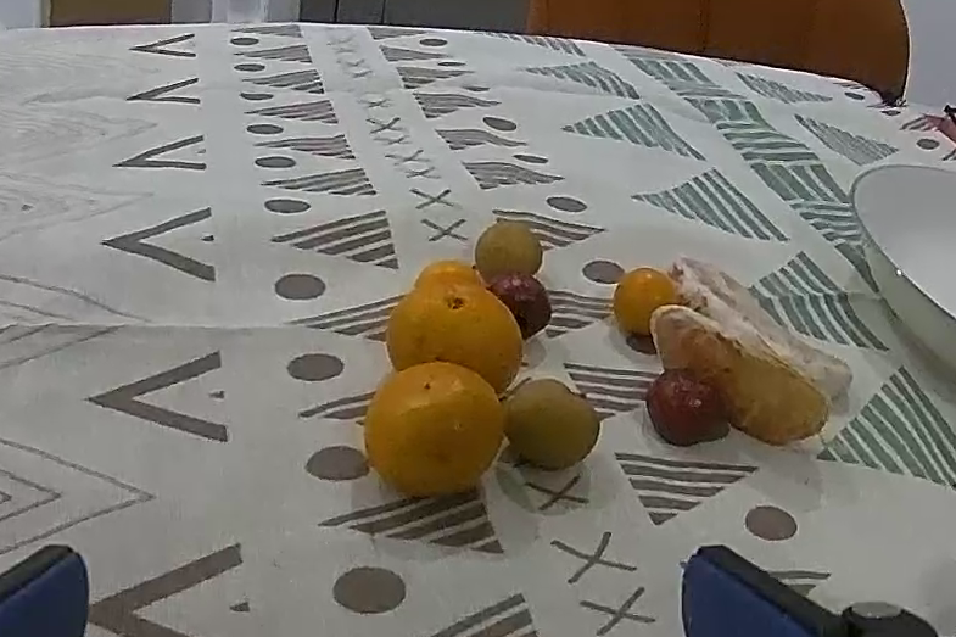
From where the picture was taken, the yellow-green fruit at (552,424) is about 26.4 centimeters away.
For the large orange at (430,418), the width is 3.9 centimeters.
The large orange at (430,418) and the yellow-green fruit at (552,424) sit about 4.2 centimeters from each other.
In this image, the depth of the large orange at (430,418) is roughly 24.4 centimeters.
